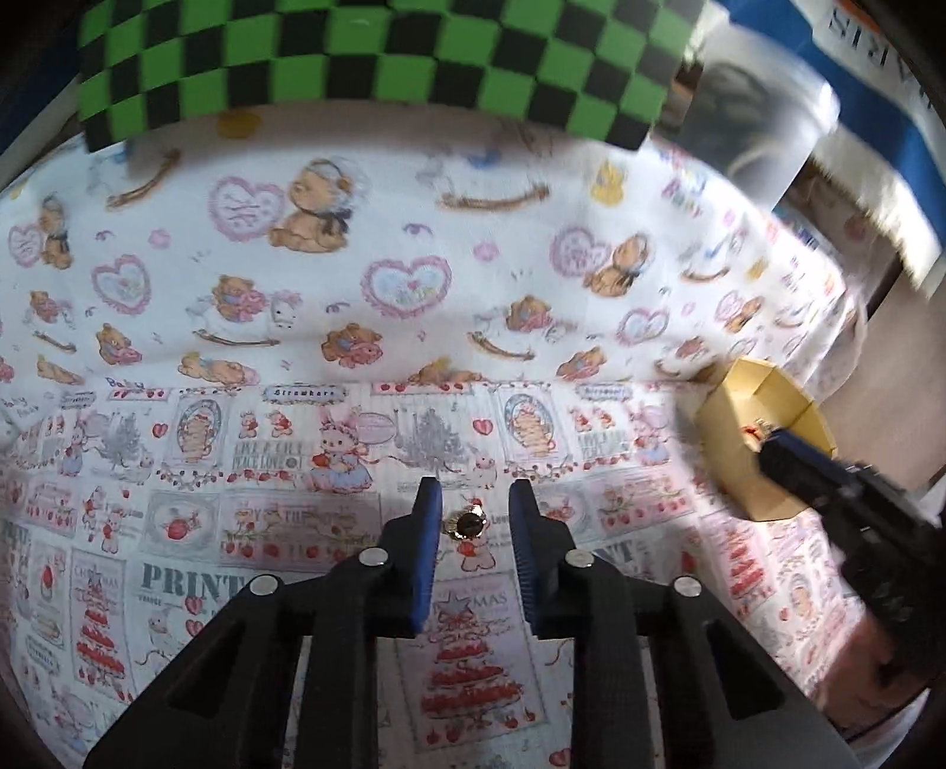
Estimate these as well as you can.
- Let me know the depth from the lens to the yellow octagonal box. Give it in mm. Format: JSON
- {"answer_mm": 249}
